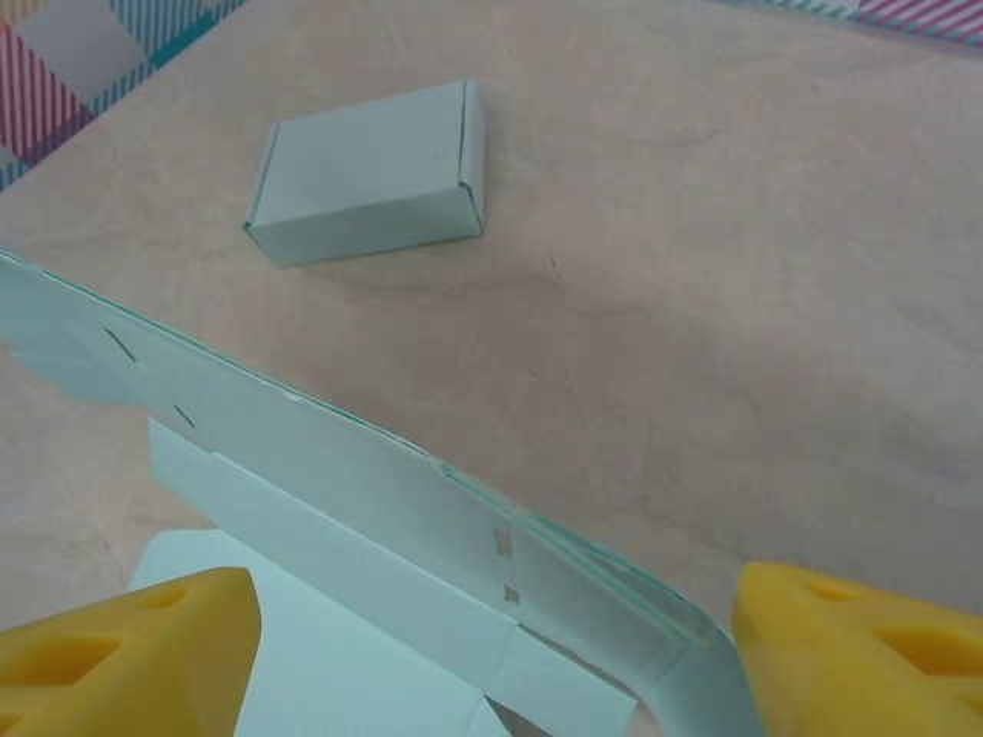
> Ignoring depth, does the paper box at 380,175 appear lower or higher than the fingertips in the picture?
Higher
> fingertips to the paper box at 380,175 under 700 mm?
Yes
